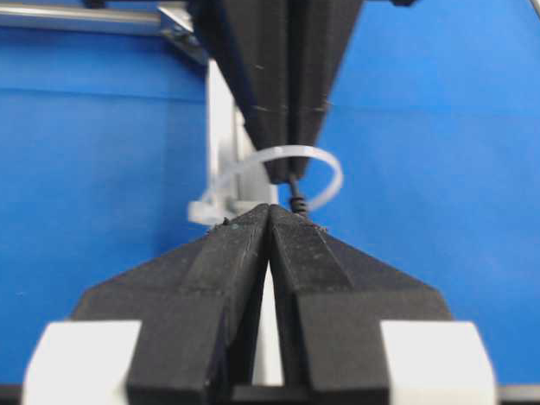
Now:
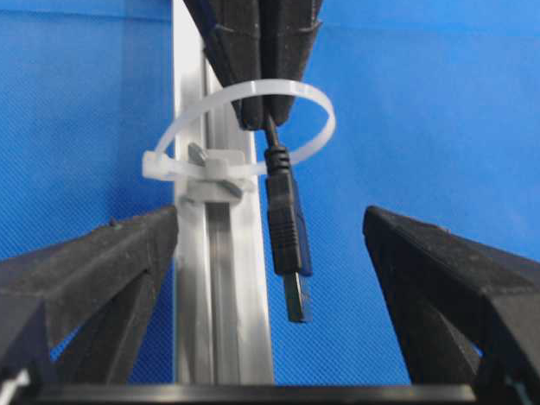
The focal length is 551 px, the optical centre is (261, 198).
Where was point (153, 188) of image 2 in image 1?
[193, 230]
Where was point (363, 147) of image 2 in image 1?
[365, 203]
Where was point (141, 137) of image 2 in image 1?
[181, 193]
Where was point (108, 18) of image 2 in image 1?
[154, 99]
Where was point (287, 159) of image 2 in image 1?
[304, 204]
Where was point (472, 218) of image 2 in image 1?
[459, 263]
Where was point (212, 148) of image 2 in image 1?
[242, 199]
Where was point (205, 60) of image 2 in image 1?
[238, 133]
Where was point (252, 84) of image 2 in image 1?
[280, 149]
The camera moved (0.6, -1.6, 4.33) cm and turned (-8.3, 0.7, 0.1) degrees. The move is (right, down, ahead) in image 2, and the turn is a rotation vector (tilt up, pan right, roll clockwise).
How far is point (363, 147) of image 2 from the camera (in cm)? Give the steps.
Match in image 1: (365, 203)
Lens distortion: small
Corrected for the turn = (365, 203) rotated by (8.3, -0.7, -0.1) degrees = (359, 123)
Parallax in y = 123 − 147 = -24 px
Pixels from centre = 123 − 198 = -75 px
Depth = (focal length × move down − pixels from centre × move ahead) ÷ parallax = (551 × (-1.6) − (-75) × 4.33) ÷ (-24) = (-881.6 − (-324.75)) ÷ (-24) = -556.85 ÷ (-24) = 23.2 cm
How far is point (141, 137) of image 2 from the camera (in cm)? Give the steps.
Match in image 1: (181, 193)
Lens distortion: small
Corrected for the turn = (181, 193) rotated by (8.3, -0.7, -0.1) degrees = (173, 113)
Parallax in x = 173 − 141 = 32 px
Pixels from centre = 173 − 261 = -88 px
Depth = (focal length × move right − pixels from centre × move ahead) ÷ parallax = (551 × 0.6 − (-88) × 4.33) ÷ 32 = (330.6 − (-381.04)) ÷ 32 = 711.64 ÷ 32 = 22.2 cm
